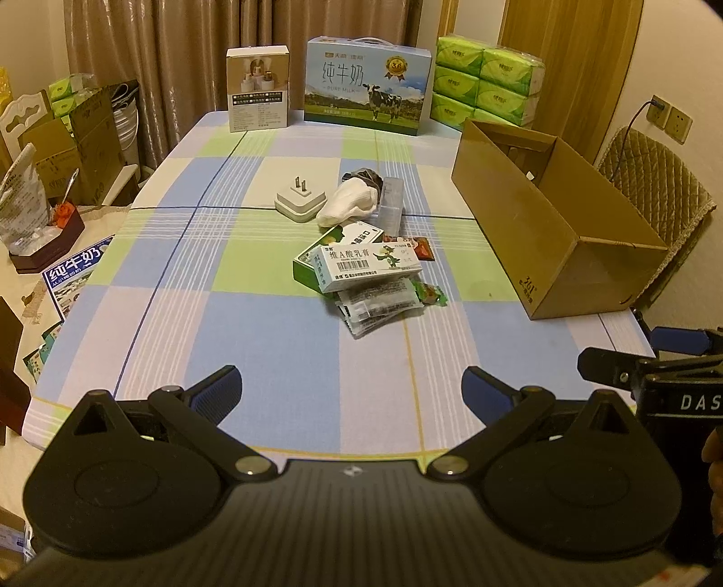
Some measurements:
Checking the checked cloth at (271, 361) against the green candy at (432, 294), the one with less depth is the checked cloth.
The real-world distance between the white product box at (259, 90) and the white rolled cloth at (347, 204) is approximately 413 millimeters.
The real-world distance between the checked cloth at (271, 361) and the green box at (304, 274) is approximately 107 millimeters.
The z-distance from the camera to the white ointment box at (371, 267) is 345 millimeters.
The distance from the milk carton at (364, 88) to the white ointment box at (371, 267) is 520 millimeters.
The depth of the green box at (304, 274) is 370 millimeters.
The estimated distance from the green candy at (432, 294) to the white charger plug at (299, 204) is 217 millimeters.
